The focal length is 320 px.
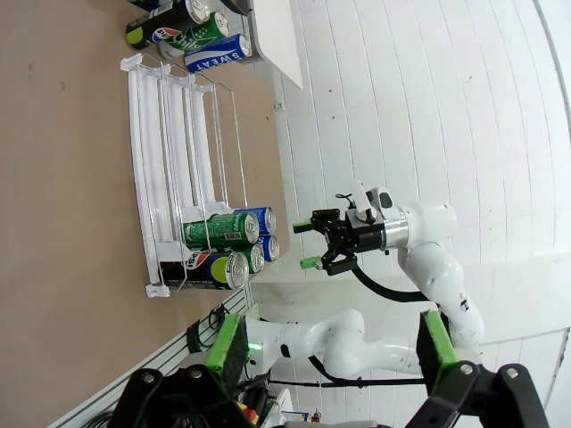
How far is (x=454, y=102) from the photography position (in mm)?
1633

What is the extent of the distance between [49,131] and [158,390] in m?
0.363

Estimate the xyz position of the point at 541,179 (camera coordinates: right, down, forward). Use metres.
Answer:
(1.545, -0.233, 1.507)

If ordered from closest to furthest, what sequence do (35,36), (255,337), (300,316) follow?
1. (35,36)
2. (255,337)
3. (300,316)

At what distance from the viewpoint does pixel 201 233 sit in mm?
521

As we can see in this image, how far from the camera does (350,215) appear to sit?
0.599 meters

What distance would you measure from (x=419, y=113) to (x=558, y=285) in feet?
4.681

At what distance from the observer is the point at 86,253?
0.361 metres

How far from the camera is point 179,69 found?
22.48 inches

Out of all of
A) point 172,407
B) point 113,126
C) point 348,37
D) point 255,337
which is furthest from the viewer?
point 348,37

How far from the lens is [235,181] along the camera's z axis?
770 mm

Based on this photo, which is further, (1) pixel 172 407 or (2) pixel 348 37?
(2) pixel 348 37

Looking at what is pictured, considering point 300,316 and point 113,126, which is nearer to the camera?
point 113,126

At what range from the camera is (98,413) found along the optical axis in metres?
0.455

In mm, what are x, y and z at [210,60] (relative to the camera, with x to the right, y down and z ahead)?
(-149, -315, 581)

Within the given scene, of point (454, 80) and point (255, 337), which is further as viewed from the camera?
point (454, 80)

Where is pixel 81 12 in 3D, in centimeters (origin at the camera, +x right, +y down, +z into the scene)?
(-29.2, -29.5, 32.9)

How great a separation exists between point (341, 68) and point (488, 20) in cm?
105.7

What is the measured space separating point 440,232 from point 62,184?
2.152 ft

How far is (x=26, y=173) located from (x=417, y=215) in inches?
25.20

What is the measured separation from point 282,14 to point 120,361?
4.929 ft

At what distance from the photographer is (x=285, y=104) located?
6.478 ft

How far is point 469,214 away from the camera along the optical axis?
167.8 cm
